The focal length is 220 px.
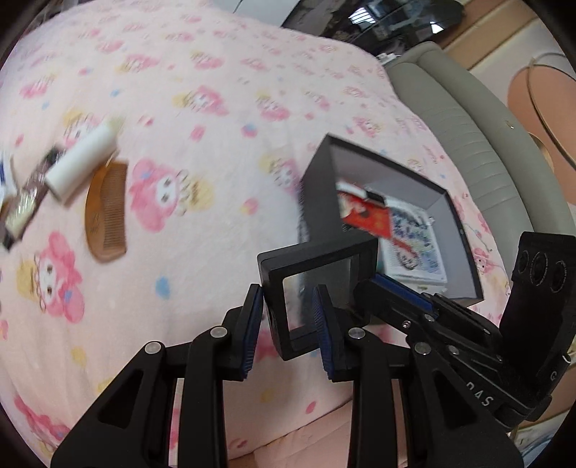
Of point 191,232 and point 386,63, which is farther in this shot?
point 386,63

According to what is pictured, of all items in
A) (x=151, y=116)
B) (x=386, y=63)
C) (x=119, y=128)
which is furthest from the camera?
(x=386, y=63)

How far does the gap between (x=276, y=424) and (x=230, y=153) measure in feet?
1.202

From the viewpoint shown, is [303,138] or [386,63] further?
[386,63]

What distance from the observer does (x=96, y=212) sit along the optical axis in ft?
0.556

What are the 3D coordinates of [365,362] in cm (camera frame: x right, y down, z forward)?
(2.6, 4.2, 6.1)

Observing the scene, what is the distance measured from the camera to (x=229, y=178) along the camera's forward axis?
0.275 metres

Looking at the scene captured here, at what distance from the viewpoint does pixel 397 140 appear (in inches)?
22.00

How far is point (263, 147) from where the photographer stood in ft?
1.118

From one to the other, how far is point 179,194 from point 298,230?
0.550ft

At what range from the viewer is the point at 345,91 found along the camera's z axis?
2.025 feet

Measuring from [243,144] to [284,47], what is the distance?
27.15 inches

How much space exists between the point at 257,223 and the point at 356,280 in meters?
0.163

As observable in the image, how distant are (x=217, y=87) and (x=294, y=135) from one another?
0.602ft

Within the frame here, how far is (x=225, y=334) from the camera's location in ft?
0.250

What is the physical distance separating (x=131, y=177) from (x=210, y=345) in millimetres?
230

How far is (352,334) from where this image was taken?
78mm

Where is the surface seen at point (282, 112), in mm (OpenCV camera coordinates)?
(-9, -259, 418)

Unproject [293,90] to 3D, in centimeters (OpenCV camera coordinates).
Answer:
(1.8, -37.4, 48.7)

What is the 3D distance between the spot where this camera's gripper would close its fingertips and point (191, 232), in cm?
14.1

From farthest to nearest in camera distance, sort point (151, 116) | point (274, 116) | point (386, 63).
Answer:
point (386, 63), point (274, 116), point (151, 116)

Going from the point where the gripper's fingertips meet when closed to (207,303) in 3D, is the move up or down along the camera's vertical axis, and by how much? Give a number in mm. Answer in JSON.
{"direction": "down", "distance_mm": 34}

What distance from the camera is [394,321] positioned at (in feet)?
0.362

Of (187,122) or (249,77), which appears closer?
(187,122)

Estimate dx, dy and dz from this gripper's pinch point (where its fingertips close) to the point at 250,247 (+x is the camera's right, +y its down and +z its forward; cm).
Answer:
(-4.1, -2.0, 12.1)

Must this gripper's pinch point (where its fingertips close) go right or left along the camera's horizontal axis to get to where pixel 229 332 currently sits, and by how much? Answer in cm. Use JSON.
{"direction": "left", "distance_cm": 2.2}

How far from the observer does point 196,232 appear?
0.224 m
